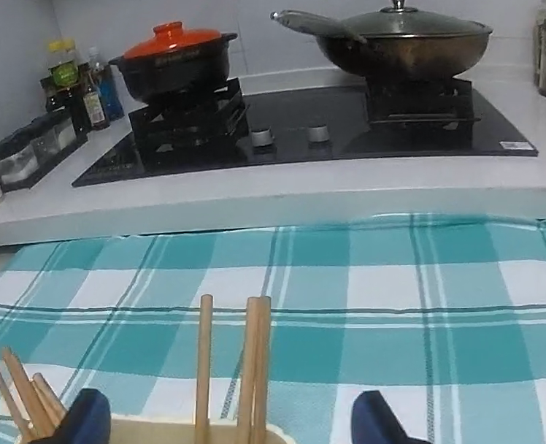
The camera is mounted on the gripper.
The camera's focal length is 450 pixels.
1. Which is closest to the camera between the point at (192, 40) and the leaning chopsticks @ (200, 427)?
The leaning chopsticks @ (200, 427).
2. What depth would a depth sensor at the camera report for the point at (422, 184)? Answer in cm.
53.8 cm.
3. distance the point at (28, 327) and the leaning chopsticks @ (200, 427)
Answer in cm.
39.0 cm.
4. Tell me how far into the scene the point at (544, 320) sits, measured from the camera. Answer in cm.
37.9 cm.
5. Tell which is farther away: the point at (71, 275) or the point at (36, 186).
The point at (36, 186).
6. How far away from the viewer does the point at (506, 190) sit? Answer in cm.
51.0 cm.
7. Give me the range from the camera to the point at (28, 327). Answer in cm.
48.8 cm.
